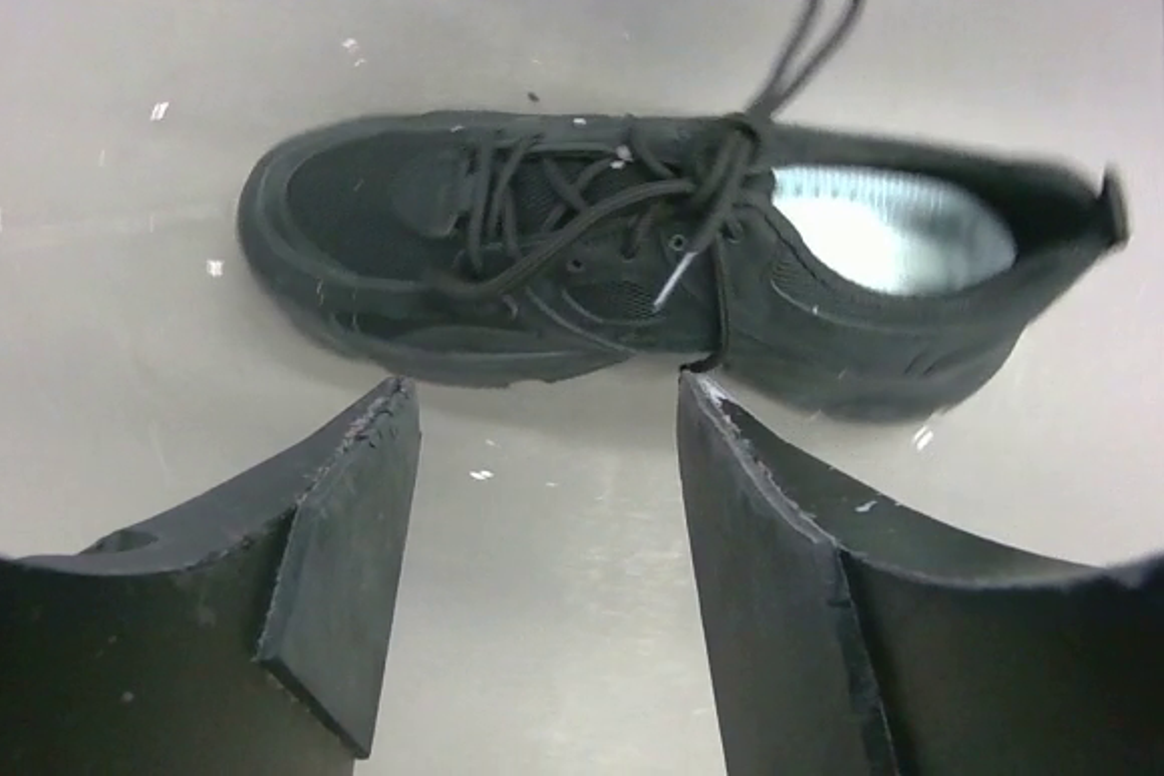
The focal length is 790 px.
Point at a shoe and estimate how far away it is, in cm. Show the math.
Location: (486, 249)
Edges: (238, 215), (1068, 288)
Size in pixels = √((1068 − 238)² + (288 − 215)²) = 833 px
True size ≈ 25.3 cm
Depth = focal length × true size / size in pixels = 790 × 25.3 / 833 = 24.0 cm
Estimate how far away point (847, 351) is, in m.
0.240
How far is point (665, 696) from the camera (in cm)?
27.7
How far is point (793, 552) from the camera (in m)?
0.078
